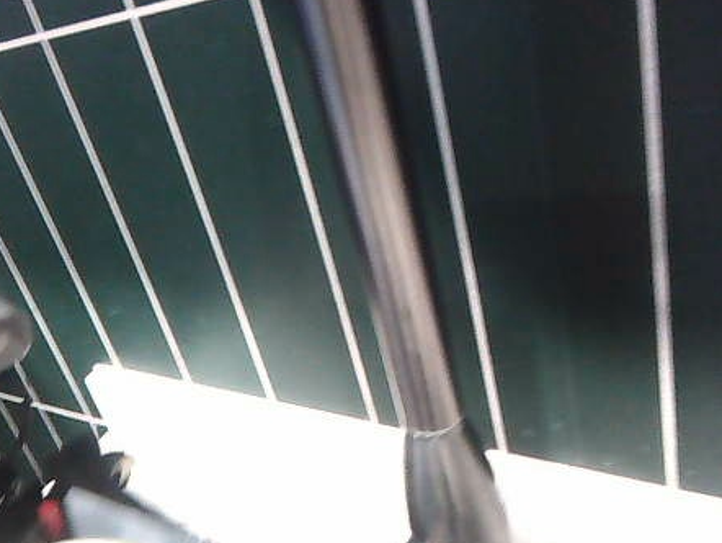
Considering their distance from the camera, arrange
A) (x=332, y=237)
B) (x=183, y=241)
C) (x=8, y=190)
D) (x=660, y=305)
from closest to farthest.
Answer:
(x=660, y=305), (x=332, y=237), (x=183, y=241), (x=8, y=190)

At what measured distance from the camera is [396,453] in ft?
1.30

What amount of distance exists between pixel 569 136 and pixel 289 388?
0.830 ft

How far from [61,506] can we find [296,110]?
202 mm

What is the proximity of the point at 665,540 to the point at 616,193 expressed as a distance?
16.7 cm

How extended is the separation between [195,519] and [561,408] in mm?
257

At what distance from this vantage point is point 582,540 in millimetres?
371

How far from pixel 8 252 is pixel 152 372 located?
15.4 cm

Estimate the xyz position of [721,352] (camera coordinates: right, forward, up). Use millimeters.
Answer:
(134, 288, -31)

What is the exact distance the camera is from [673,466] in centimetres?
33.2

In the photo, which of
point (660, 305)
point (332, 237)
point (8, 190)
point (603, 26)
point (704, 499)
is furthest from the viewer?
point (8, 190)

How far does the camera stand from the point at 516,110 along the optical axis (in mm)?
289

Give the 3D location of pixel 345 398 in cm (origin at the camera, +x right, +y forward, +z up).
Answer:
(-0.9, 44.2, -7.6)

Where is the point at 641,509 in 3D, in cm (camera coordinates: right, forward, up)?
(12.7, 34.4, -10.8)

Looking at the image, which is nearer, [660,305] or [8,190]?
[660,305]

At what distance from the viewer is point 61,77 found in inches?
17.07

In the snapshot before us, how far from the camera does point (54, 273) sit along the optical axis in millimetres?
554

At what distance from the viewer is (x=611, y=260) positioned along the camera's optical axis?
0.30 meters

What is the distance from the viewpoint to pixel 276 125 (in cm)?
36.3

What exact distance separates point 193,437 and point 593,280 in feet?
1.00

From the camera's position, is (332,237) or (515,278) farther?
(332,237)

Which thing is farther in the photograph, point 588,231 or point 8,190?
point 8,190

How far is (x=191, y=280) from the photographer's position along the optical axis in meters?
0.46
